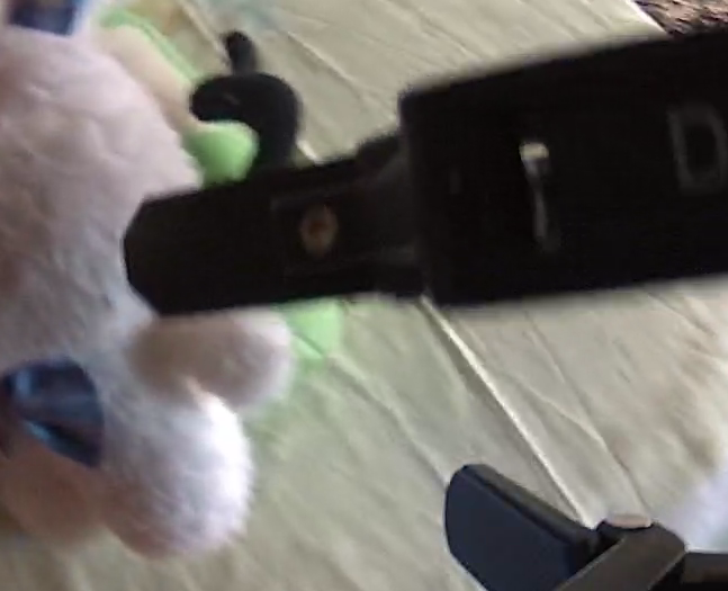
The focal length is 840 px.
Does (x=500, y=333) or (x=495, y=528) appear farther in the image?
(x=500, y=333)

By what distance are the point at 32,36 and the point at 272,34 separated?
195 millimetres

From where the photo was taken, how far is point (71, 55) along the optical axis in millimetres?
137

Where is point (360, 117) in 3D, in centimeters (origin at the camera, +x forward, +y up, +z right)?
(30.1, 6.5, 0.0)

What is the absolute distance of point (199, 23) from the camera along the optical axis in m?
0.323

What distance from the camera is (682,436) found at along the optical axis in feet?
0.792

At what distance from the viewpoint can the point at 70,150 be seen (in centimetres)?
12.6

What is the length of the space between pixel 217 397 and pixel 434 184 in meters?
0.105

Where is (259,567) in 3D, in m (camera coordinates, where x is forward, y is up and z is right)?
(0.201, -0.069, -0.024)

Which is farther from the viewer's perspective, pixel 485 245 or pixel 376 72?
pixel 376 72

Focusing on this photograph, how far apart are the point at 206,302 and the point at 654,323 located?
198mm

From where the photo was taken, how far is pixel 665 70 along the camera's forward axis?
0.060 m

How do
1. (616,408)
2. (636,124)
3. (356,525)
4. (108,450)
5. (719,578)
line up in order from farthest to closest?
(616,408) → (356,525) → (108,450) → (719,578) → (636,124)

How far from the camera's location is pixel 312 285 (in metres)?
0.099

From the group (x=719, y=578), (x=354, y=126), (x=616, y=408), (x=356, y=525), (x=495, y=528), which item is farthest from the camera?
(x=354, y=126)

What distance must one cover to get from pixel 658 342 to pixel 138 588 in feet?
0.575

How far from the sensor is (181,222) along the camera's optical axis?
0.104 meters

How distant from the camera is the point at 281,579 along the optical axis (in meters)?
0.201

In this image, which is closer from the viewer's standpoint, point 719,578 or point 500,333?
point 719,578

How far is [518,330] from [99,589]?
14.3 centimetres

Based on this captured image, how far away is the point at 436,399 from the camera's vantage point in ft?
0.782

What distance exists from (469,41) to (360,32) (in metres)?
0.047

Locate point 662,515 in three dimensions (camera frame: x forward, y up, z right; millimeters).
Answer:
(225, -62, 88)
